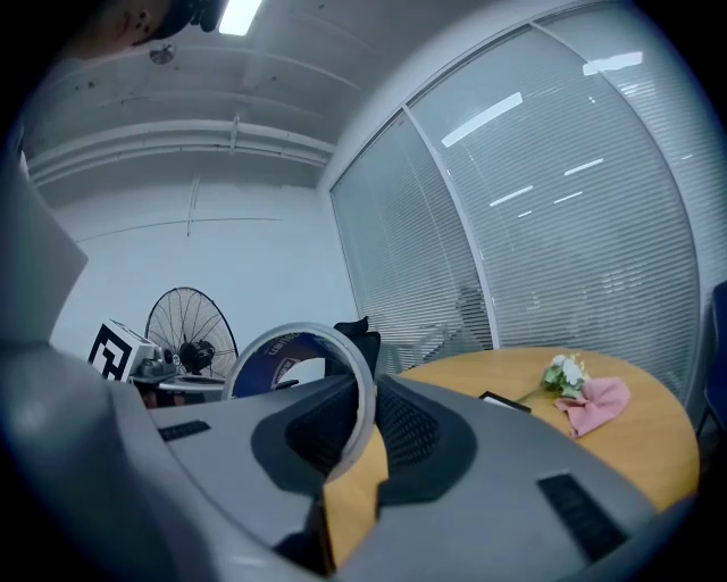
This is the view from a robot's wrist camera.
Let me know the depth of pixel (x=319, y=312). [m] The depth is 1.513 metres.
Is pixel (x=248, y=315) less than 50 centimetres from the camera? No.
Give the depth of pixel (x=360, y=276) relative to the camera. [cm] Roughly 144.2 centimetres.
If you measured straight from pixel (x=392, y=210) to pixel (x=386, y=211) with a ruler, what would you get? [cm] About 5.3 centimetres apart.
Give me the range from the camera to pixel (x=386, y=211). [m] The depth is 1.131 metres.
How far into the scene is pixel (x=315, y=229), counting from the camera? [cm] 167.3 centimetres or so.
